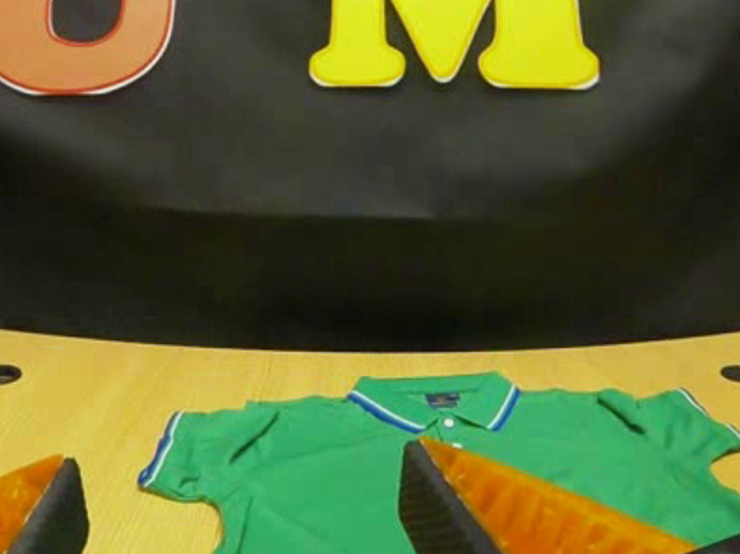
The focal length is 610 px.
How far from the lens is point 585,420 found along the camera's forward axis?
554mm

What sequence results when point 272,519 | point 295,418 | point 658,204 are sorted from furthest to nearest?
point 658,204 → point 295,418 → point 272,519

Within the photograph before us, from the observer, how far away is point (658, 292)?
80.1cm

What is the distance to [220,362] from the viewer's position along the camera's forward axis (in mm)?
679

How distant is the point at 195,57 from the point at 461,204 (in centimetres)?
39.9

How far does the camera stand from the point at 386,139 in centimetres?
72.3

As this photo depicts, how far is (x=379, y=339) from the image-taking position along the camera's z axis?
0.796 m

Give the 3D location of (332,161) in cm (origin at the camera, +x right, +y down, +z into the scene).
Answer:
(-4.5, -16.0, 72.5)

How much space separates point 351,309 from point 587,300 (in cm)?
32.5

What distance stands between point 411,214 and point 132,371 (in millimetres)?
397

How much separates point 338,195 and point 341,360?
229mm

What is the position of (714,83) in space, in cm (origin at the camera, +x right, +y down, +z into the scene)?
(50.0, -27.9, 70.8)

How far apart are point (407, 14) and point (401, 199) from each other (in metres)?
0.264

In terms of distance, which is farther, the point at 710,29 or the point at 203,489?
the point at 710,29

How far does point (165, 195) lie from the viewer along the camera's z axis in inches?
28.35

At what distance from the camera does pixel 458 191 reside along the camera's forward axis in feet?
2.419

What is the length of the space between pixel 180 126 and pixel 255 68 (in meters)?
0.127

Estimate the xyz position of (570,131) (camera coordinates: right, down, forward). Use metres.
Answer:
(0.264, -0.200, 0.723)

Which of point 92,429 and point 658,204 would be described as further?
point 658,204

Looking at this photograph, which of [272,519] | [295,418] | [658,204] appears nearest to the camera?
[272,519]

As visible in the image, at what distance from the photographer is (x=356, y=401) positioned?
588 mm

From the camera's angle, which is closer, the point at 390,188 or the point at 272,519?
the point at 272,519

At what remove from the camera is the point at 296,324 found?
0.786 meters
